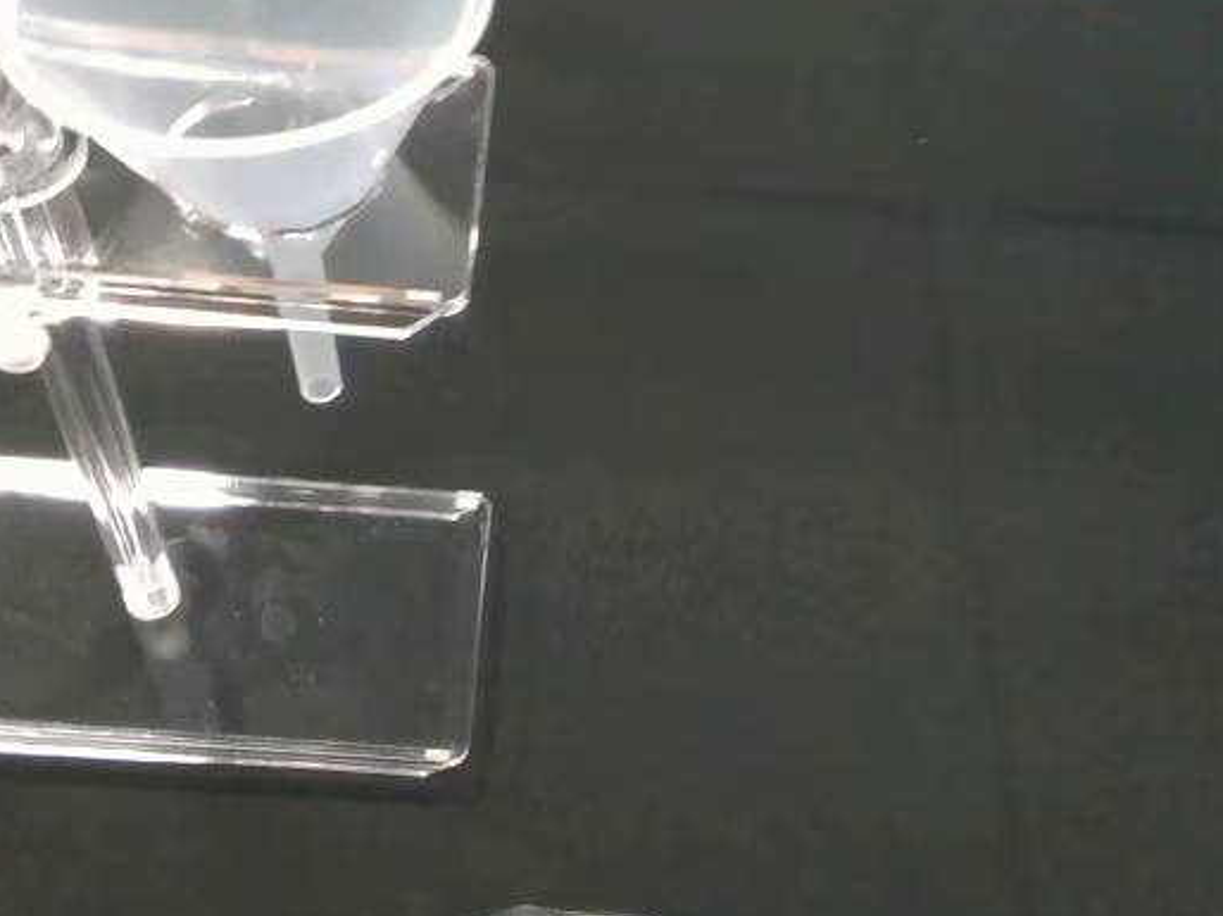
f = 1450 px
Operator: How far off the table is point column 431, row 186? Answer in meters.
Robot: approx. 0.187 metres
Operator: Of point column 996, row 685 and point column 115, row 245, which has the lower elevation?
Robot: point column 996, row 685
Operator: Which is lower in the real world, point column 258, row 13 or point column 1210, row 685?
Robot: point column 1210, row 685
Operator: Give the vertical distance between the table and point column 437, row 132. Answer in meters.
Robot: approx. 0.187 metres
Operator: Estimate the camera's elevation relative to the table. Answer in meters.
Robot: approx. 0.388 metres
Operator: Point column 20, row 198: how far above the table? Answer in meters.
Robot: approx. 0.183 metres
